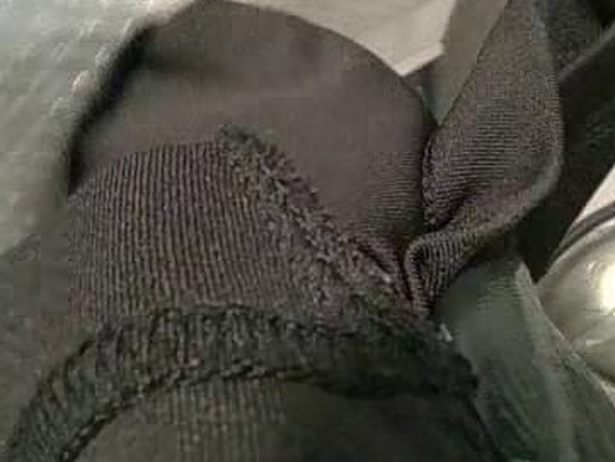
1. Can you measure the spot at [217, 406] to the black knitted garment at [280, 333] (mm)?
9 mm
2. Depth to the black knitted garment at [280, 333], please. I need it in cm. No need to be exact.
6 cm
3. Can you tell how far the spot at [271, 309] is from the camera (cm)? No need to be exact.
6 cm
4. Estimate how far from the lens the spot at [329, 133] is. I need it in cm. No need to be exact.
9 cm
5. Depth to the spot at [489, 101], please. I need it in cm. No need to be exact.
9 cm
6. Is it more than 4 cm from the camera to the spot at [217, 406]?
Yes
